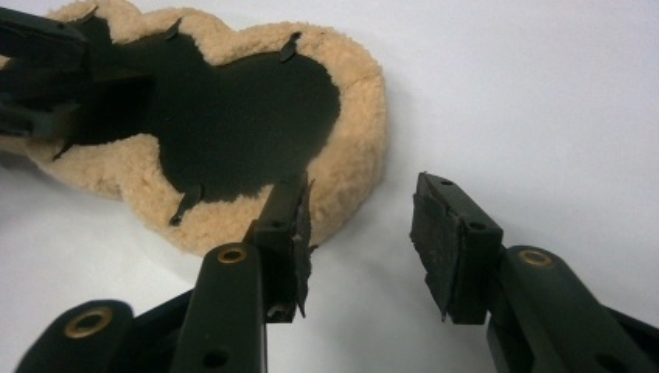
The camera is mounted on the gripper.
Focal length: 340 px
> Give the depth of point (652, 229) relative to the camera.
125 mm
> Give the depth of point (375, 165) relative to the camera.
138 mm
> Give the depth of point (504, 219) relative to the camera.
138 mm
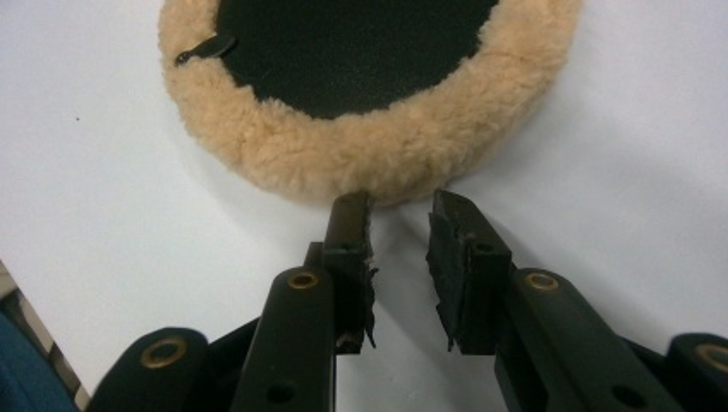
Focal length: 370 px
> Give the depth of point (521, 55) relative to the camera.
102 mm
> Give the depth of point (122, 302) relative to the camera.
125 mm
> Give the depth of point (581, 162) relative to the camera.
114 mm
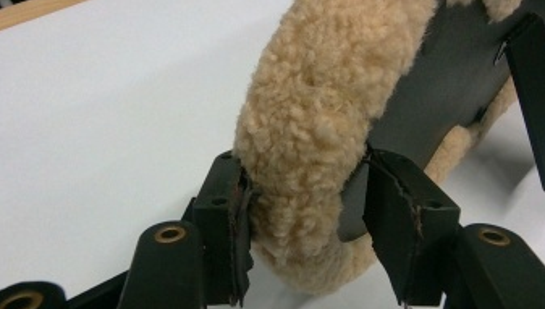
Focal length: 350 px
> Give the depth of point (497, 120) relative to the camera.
218 mm
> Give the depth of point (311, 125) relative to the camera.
81 mm
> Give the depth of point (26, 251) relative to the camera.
166 mm
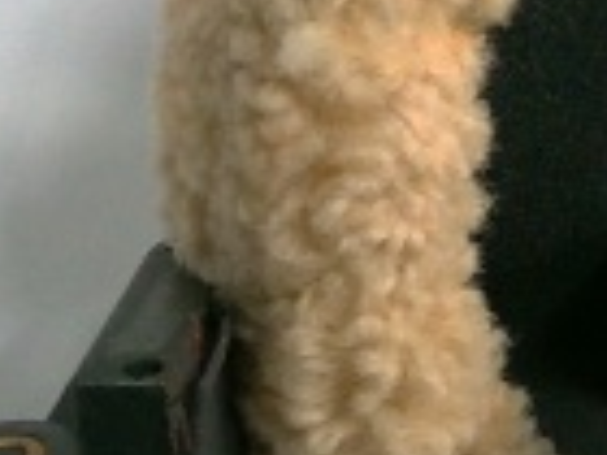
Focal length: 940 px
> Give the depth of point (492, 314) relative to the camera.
90 mm
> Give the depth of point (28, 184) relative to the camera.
140 mm
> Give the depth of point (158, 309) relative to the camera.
84 mm
